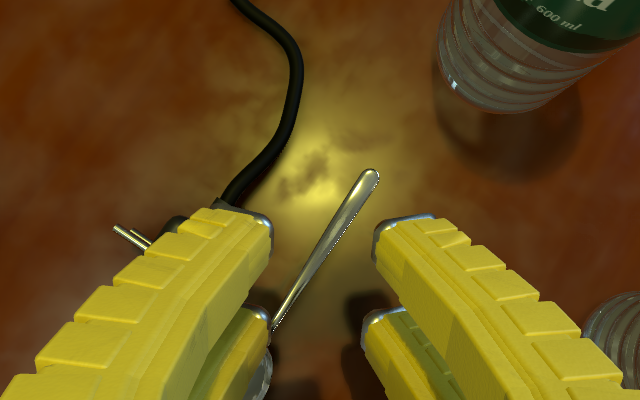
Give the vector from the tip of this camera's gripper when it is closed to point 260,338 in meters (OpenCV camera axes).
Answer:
(-0.016, 0.013, -0.004)

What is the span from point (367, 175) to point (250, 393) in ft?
0.369

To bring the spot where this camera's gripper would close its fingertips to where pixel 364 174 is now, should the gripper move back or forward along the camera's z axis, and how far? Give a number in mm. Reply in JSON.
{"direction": "forward", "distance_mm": 100}

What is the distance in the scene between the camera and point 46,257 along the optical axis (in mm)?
239

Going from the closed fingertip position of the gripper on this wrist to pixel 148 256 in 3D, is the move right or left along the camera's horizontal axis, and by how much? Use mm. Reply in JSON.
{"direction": "left", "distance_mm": 38}

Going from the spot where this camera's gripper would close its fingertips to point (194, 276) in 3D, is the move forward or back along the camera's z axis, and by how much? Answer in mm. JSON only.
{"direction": "back", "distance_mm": 38}

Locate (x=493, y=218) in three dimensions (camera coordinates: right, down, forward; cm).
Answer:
(8.3, 0.9, 24.6)

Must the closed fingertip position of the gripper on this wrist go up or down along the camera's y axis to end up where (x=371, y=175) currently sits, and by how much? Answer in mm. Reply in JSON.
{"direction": "up", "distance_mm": 37}

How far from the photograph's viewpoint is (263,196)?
0.246 metres

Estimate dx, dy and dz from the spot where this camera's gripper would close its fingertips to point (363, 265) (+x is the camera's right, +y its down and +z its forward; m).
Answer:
(0.021, 0.006, 0.097)

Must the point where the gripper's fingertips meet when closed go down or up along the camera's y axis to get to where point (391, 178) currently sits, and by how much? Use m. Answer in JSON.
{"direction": "up", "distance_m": 0.035}

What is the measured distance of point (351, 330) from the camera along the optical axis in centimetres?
23.7

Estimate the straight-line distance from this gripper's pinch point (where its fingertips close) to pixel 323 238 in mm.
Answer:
93

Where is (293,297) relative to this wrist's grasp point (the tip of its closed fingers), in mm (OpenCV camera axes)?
(-12, 18, 83)

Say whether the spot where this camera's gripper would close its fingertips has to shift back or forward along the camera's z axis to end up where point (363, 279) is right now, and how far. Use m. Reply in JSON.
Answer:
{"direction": "forward", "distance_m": 0.096}

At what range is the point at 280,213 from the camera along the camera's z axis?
245mm

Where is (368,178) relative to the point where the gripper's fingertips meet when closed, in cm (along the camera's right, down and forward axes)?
(2.3, -3.5, 10.0)

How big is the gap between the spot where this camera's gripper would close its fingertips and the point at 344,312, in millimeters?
98
